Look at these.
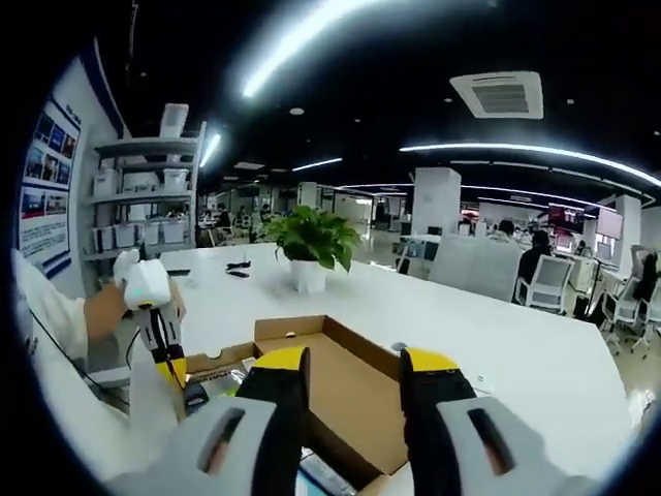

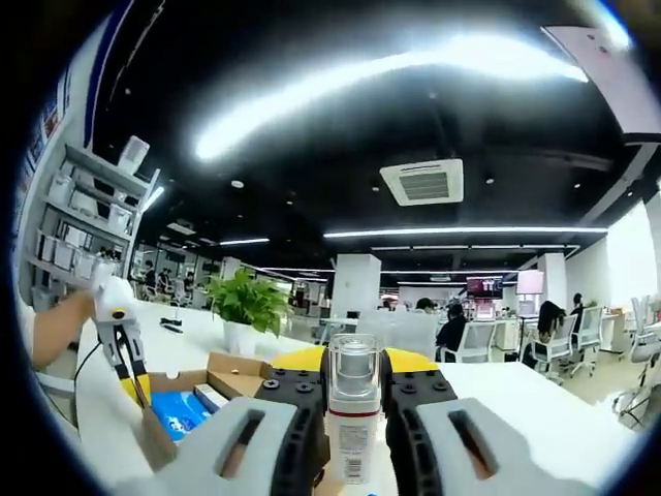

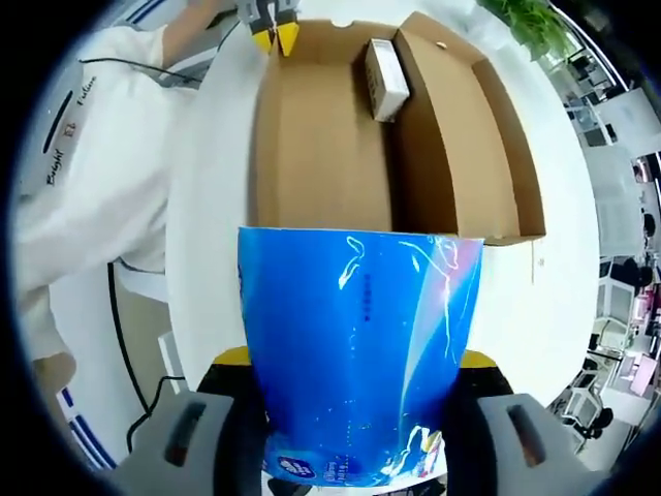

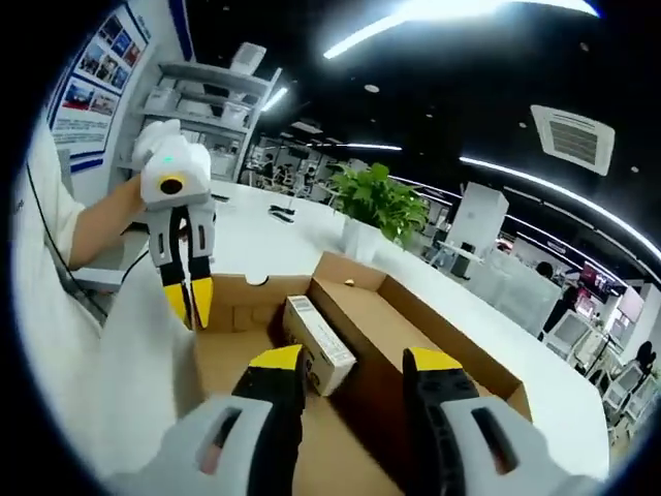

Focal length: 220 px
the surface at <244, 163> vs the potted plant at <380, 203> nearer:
potted plant at <380, 203>
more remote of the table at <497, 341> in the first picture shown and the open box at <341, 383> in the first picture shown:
table
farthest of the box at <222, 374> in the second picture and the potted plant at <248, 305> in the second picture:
potted plant
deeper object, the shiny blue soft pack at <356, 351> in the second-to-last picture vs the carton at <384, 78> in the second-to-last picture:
carton
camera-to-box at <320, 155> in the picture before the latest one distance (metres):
0.23
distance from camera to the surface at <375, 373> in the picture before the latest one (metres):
0.06
